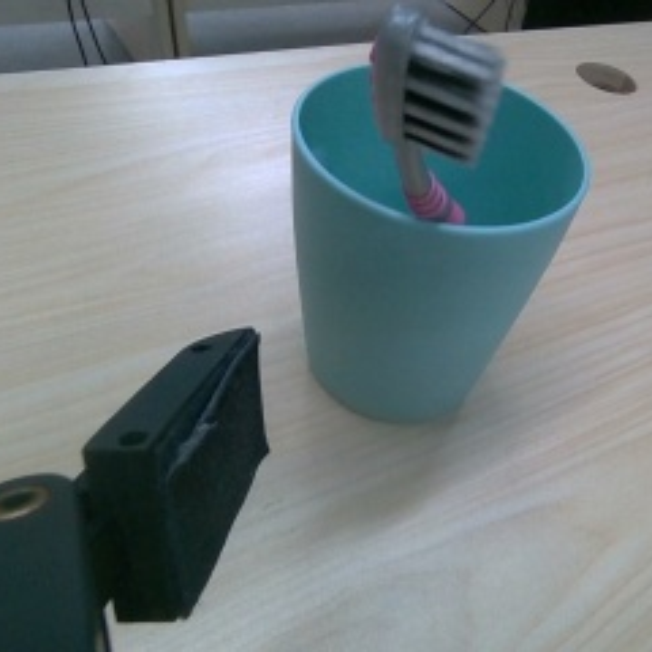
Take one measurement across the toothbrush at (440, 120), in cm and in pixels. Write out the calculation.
Real span ≈ 1.7 cm
Edges: (374, 101), (484, 133)
Span in the image = √((484 − 374)² + (133 − 101)²) = 115 px
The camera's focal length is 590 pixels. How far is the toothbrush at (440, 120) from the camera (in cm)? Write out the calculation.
Distance from the camera = focal length × real span ÷ span in the image = 590 × 1.7 ÷ 115 = 8.7 cm
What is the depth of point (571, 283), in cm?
29.1
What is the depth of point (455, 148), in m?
0.094
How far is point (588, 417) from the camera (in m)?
0.239
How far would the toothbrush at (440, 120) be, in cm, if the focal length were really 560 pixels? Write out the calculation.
Distance from the camera = focal length × real span ÷ span in the image = 560 × 1.7 ÷ 115 = 8.3 cm
